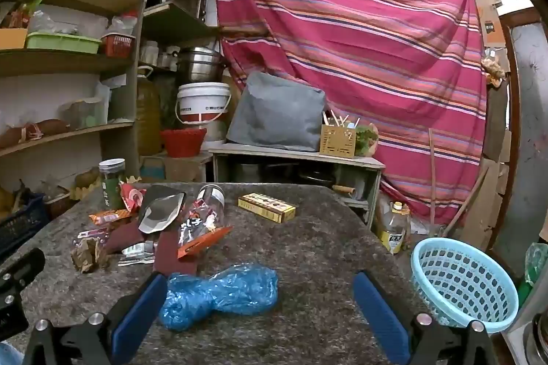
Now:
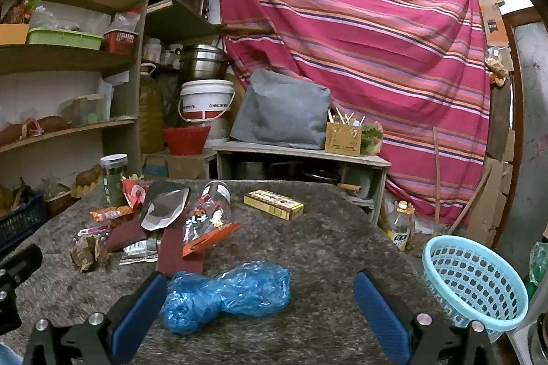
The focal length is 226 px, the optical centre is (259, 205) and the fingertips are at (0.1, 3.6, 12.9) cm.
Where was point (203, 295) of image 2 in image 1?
[195, 294]
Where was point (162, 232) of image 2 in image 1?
[159, 235]
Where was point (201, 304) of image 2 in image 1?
[194, 303]
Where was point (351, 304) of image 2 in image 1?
[337, 304]
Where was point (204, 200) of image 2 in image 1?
[199, 204]
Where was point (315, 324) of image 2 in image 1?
[301, 322]
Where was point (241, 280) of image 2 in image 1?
[231, 280]
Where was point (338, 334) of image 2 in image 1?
[323, 332]
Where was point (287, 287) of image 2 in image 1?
[275, 288]
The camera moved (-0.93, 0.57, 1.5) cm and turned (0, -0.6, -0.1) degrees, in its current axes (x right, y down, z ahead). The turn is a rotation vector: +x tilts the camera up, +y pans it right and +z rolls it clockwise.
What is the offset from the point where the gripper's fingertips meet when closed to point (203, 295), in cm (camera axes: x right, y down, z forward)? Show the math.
In image 1: (195, 294)
Lens distortion: small
With the camera's turn undone = (195, 294) rotated by (0, 0.6, 0.1) degrees = (197, 294)
Disparity in x = 197 − 203 = -6 px, too small to triangulate
Estimated depth ≈ 19.0 cm
Right of the camera ≈ -5.1 cm
Down from the camera ≈ 8.2 cm
Offset = (right, down, depth) − fingertips = (-5.1, 8.2, 19.0) − (0.1, 3.6, 12.9) = (-5.2, 4.6, 6.1) cm
Would the fingertips close on that exact spot? no
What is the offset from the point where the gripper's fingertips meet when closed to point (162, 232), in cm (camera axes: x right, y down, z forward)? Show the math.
In image 1: (159, 235)
Lens distortion: small
With the camera's turn undone = (159, 235) rotated by (0, 0.6, 0.1) degrees = (162, 235)
Disparity in y = 235 − 232 = 3 px, too small to triangulate
Estimated depth ≈ 31.2 cm
Right of the camera ≈ -14.3 cm
Down from the camera ≈ 4.1 cm
Offset = (right, down, depth) − fingertips = (-14.3, 4.1, 31.2) − (0.1, 3.6, 12.9) = (-14.4, 0.5, 18.3) cm
Would the fingertips close on that exact spot? no
